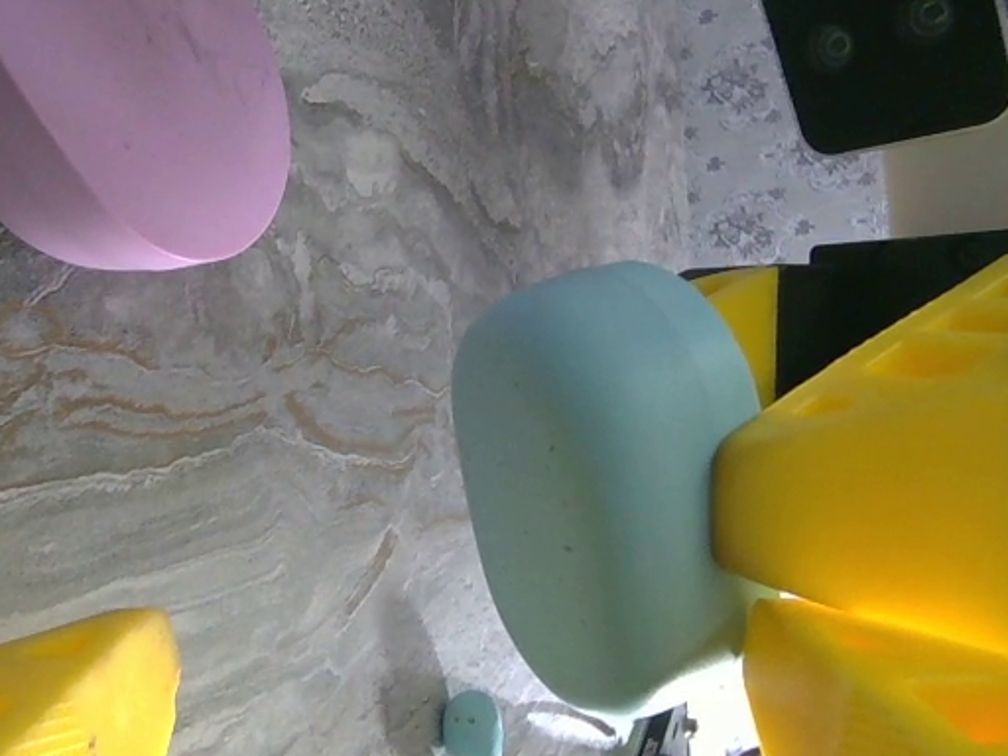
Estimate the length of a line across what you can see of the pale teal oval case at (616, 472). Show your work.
Real span ≈ 5.0 cm
Opposite edges: (577, 273), (660, 688)
Span in pixels = √((660 - 577)² + (688 - 273)²) = 423 px
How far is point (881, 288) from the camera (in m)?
0.148
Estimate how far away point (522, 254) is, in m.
0.263
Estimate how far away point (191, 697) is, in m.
0.124
